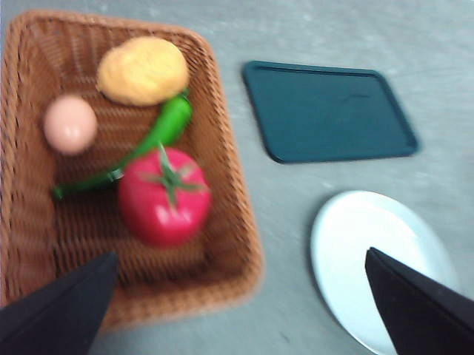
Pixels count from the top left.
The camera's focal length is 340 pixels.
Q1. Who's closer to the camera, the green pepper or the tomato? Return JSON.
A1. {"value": "tomato"}

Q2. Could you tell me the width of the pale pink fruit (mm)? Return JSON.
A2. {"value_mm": 48}

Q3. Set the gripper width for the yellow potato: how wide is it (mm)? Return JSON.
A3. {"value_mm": 91}

